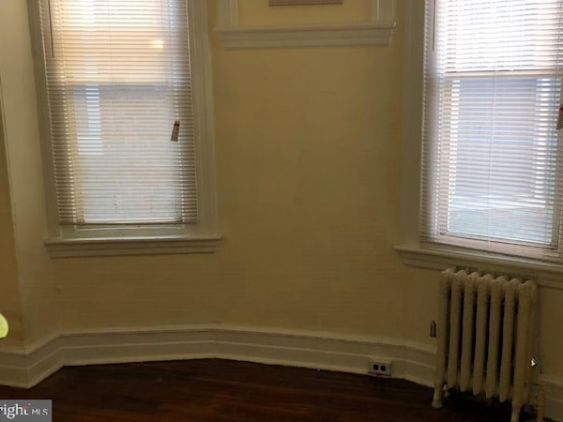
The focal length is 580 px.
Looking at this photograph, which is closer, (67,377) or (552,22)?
(552,22)

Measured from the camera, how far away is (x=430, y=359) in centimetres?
295

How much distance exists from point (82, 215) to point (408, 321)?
1.83m

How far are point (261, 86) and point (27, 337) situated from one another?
1.77 meters

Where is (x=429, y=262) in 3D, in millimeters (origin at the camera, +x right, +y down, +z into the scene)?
(732, 253, 2873)

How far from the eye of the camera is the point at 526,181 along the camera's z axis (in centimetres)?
256

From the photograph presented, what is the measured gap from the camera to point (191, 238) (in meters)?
3.13

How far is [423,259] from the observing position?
2.89 m

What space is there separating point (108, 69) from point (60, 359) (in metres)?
1.59

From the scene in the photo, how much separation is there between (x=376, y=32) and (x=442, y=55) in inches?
13.2

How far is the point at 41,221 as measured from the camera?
310cm

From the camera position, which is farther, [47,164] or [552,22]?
[47,164]

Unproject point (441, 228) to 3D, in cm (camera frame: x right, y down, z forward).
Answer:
(78, 9, 284)

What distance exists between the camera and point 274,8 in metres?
2.88

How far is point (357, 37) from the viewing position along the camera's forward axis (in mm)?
2809

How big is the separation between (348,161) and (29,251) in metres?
1.71

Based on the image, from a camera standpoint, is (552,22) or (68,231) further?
(68,231)

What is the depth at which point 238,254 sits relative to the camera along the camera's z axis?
316cm

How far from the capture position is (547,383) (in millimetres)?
2625

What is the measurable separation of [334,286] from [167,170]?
3.56 feet

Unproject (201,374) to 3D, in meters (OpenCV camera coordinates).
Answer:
(-0.43, 0.87, 3.09)
